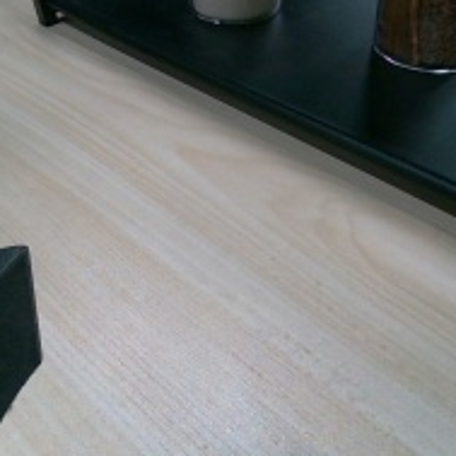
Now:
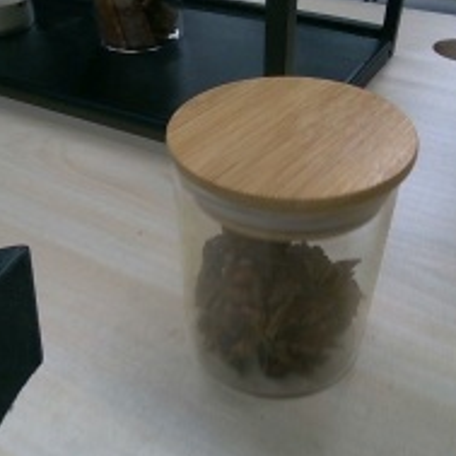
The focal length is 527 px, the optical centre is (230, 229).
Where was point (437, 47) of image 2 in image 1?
out of view
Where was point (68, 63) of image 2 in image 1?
[338, 79]
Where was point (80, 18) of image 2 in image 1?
[337, 6]
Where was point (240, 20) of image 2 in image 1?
out of view
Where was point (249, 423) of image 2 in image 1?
out of view
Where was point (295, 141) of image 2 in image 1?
out of view
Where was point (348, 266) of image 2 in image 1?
out of view
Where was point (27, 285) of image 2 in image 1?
on the gripper
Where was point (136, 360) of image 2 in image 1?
out of view
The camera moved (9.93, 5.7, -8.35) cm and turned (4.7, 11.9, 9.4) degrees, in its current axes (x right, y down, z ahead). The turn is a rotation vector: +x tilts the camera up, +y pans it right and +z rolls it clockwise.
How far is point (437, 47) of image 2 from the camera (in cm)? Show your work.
In image 1: out of view, so can't triangulate
Depth ≈ 41.1 cm
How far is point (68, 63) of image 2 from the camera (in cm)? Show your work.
In image 1: (338, 79)
Lens distortion: small
With the camera's turn undone = (338, 79) rotated by (-4.7, -11.9, -9.4) degrees = (205, 121)
Parallax in x = 205 − 68 = 137 px
Pixels from centre = 205 − 230 = -25 px
Depth = (focal length × move right − pixels from centre × move ahead) / parallax = (527 × 9.93 − (-25) × (-8.35)) / 137 = (5233.11 − 208.75) / 137 = 5024.36 / 137 = 36.7 cm
